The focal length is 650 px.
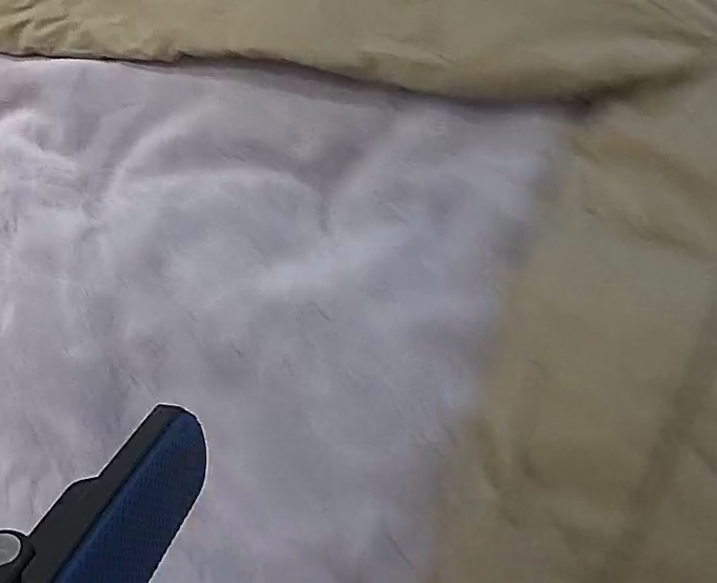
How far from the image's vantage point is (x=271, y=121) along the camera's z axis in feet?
1.01

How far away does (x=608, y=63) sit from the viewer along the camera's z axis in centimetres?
28.1

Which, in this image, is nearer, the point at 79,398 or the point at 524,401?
the point at 524,401

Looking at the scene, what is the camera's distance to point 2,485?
0.837 feet

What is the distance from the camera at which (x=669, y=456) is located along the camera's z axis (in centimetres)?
21.9

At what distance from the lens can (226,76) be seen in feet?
1.03

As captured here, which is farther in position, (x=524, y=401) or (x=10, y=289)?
(x=10, y=289)

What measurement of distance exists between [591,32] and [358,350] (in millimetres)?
187

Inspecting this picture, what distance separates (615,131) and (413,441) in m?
0.16

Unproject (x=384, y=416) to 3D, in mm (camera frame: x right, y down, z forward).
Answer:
(10, 51, 262)

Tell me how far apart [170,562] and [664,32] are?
0.34 m

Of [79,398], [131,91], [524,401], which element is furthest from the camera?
[131,91]

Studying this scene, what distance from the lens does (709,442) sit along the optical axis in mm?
218

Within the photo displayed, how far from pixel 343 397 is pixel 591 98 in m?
0.18

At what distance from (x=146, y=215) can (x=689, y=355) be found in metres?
0.24

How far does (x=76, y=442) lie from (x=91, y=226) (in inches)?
3.89

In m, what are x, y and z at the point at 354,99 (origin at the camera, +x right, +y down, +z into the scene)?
(-0.003, -0.093, 0.310)

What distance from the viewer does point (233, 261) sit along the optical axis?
0.936ft

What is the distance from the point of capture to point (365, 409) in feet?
0.86

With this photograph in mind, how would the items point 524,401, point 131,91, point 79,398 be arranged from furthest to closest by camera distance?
point 131,91
point 79,398
point 524,401

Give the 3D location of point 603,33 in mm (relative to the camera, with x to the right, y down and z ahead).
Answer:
(117, -125, 283)

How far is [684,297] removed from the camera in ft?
0.79
